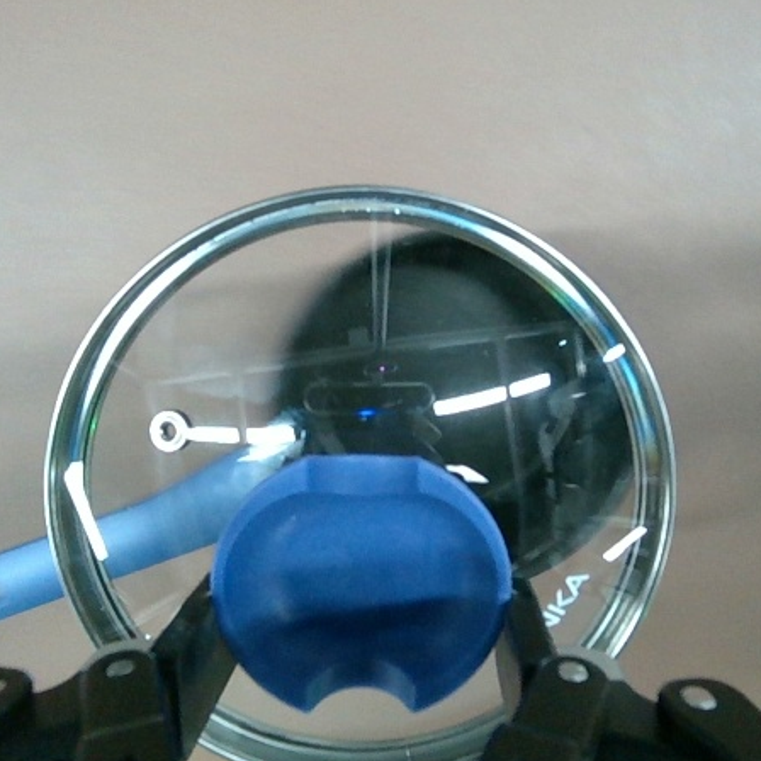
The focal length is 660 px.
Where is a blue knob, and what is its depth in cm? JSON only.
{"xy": [362, 569], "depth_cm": 13.6}
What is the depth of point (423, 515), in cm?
13.4
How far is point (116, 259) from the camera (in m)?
0.360
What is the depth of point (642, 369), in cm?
18.1
